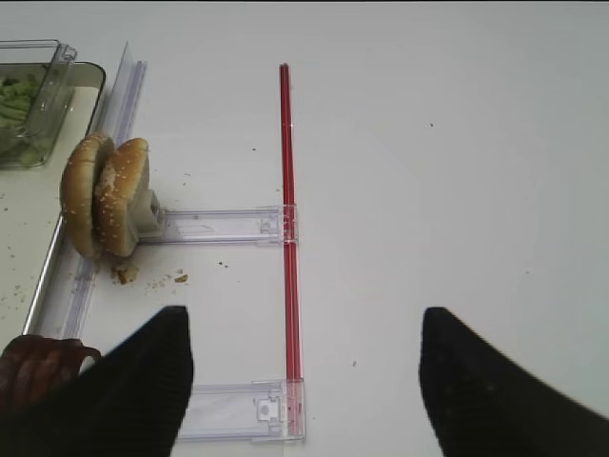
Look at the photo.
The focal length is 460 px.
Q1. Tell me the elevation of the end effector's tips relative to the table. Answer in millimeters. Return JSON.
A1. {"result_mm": 218}

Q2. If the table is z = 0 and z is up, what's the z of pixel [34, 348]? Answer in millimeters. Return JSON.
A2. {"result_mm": 64}

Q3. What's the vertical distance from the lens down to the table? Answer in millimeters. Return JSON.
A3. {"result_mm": 334}

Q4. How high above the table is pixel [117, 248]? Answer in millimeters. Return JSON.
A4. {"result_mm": 40}

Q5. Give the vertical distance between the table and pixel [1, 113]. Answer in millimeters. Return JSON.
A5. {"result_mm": 15}

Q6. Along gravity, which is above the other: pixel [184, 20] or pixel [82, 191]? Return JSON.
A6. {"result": "pixel [82, 191]"}

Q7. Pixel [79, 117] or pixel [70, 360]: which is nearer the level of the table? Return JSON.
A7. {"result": "pixel [79, 117]"}

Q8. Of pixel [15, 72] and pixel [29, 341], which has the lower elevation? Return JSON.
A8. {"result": "pixel [15, 72]"}

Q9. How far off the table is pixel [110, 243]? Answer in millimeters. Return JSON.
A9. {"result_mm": 45}

